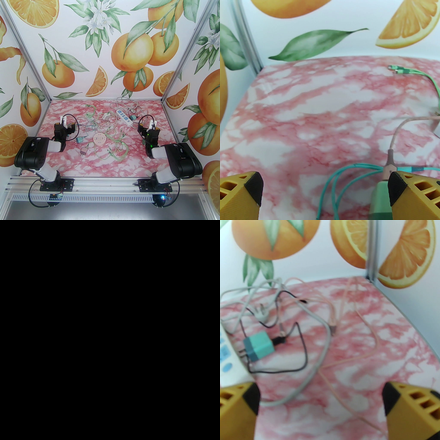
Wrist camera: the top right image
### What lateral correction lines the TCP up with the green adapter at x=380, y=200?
Estimate: 54 millimetres to the right.

